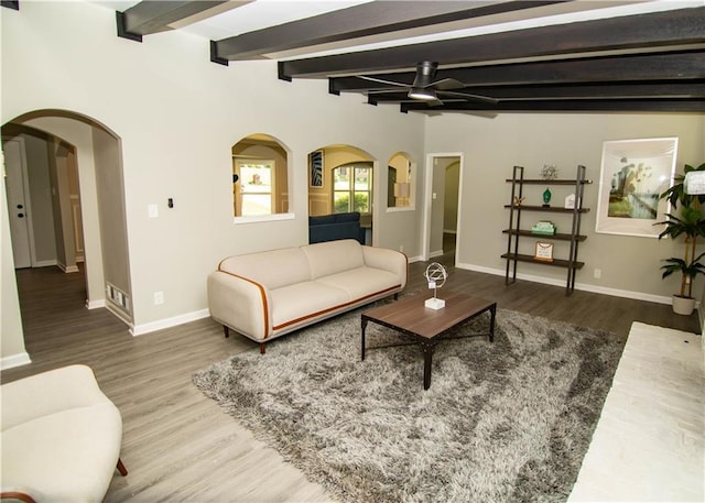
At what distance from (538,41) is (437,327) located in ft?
7.66

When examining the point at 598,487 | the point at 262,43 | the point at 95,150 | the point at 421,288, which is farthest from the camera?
the point at 421,288

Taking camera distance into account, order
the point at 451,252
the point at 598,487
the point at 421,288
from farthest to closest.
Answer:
the point at 451,252, the point at 421,288, the point at 598,487

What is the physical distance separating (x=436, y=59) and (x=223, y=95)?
2.30 m

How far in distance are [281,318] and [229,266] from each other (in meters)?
0.85

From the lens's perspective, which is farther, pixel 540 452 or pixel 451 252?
pixel 451 252

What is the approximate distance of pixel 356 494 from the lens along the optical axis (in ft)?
6.78

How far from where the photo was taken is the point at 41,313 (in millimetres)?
4656

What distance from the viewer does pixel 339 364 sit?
3.42m

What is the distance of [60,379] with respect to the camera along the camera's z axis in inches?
83.2

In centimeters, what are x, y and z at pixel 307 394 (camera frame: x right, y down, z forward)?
(-33, 105, 295)

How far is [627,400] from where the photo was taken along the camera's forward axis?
2.16 meters

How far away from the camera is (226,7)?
292cm

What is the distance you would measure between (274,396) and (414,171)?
5394mm

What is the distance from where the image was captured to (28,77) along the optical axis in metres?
3.12

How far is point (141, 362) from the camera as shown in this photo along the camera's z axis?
3480 mm

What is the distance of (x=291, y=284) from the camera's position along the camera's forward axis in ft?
14.6

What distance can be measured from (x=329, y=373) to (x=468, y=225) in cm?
471

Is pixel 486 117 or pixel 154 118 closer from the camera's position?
pixel 154 118

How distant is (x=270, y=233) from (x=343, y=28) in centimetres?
278

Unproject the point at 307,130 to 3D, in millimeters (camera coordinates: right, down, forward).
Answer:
(-590, -1604, 5324)

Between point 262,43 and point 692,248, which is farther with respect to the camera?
point 692,248

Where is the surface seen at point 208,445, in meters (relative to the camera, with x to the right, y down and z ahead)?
(-0.88, 1.18, 2.46)
